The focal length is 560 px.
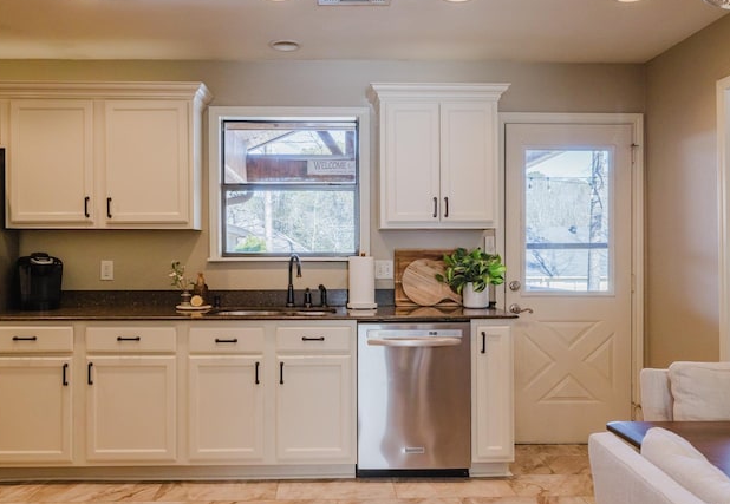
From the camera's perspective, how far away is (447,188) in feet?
10.7

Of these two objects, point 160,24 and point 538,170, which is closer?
point 160,24

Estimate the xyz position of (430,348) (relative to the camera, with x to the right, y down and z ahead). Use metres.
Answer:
(0.34, 0.51, 2.92)

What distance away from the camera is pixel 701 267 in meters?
3.03

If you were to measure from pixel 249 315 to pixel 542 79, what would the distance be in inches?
92.3

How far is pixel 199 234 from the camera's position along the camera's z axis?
136 inches

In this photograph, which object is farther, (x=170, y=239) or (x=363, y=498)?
(x=170, y=239)

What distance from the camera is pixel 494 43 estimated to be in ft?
10.6

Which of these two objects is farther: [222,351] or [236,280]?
[236,280]

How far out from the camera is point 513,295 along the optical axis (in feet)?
11.7

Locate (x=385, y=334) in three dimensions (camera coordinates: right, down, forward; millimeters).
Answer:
(109, 435, 2934)

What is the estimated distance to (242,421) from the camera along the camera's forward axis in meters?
2.93

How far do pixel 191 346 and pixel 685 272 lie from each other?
2.75 metres

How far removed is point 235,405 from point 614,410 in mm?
2381

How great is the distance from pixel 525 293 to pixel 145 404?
2324mm

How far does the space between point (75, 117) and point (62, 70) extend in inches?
19.5

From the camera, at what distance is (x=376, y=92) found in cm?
325

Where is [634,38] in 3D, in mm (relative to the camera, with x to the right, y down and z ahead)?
(1517, -1202, 3149)

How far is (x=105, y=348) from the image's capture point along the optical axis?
290cm

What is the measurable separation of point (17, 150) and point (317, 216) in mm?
1750

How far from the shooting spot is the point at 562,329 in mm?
3575
